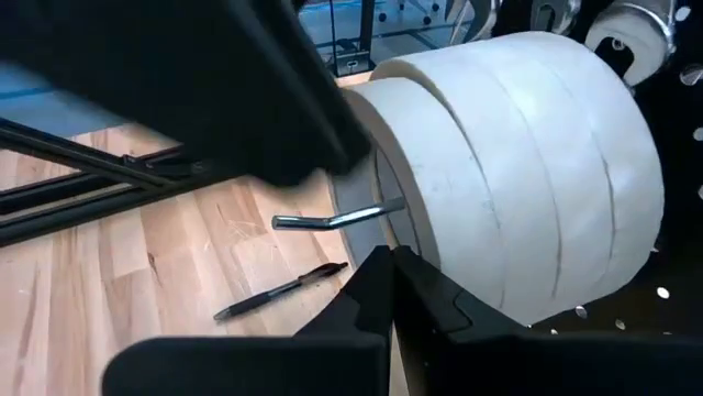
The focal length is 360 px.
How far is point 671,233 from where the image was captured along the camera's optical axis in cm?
12.1

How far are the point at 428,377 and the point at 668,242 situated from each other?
11.1 cm

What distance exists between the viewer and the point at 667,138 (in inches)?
4.55

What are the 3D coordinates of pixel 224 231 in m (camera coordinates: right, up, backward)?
(-0.156, -0.038, -0.415)

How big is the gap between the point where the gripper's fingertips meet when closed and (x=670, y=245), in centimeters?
9.9

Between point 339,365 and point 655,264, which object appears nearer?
point 339,365

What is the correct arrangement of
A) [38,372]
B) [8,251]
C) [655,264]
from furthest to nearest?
1. [8,251]
2. [38,372]
3. [655,264]

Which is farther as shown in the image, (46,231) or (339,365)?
(46,231)

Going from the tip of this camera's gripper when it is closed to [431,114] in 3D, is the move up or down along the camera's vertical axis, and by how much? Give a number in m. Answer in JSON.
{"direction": "up", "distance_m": 0.042}

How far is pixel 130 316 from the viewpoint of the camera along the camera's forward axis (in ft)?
1.108

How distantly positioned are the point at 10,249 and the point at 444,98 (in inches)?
19.60

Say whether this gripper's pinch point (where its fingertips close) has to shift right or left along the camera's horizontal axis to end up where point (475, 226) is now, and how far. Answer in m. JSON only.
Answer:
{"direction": "right", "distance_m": 0.020}

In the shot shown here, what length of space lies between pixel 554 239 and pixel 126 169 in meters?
0.443

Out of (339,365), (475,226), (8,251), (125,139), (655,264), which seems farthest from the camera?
(125,139)

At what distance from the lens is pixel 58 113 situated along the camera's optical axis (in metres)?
1.832

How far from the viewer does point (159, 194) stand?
0.441m

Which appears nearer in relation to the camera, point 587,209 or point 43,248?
point 587,209

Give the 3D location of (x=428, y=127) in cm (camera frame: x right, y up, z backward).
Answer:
(1.9, 2.0, -9.7)

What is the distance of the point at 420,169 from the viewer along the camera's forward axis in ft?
0.302

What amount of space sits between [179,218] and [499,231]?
0.416 metres

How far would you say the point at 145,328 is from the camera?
33.1 cm

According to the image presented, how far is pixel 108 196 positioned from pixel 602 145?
489 mm

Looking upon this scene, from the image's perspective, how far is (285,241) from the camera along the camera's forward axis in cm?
41.0

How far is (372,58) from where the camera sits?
2474 millimetres

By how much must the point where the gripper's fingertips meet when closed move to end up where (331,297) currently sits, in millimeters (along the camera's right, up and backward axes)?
(-38, -82, -255)

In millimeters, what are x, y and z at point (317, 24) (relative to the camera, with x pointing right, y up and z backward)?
(-285, 1236, -2515)

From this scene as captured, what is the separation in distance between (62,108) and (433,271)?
96.37 inches
